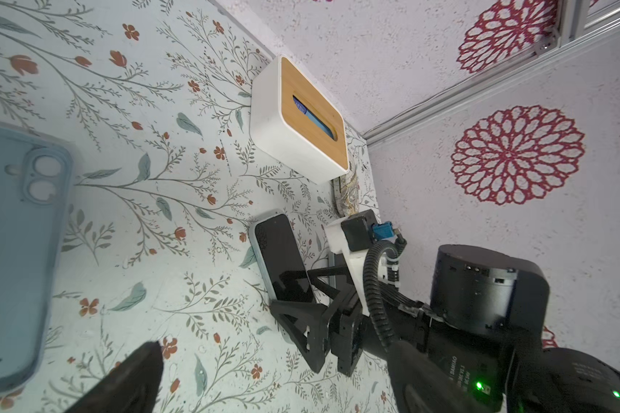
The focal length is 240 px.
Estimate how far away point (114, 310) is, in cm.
18.3
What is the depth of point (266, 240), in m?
0.303
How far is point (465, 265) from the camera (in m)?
0.174
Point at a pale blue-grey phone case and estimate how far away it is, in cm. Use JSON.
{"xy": [7, 198], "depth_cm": 15.8}
